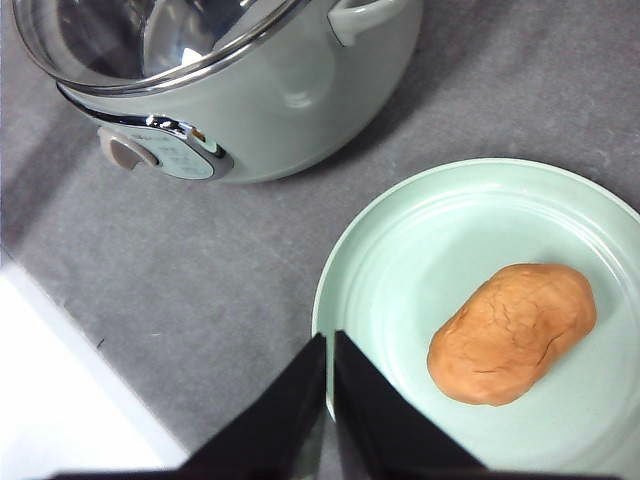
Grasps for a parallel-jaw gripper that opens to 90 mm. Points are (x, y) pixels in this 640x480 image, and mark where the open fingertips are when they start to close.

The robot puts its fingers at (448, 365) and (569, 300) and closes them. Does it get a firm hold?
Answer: No

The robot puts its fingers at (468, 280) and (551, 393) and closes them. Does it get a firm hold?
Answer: Yes

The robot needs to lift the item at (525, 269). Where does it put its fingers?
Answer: [[458, 285], [563, 388]]

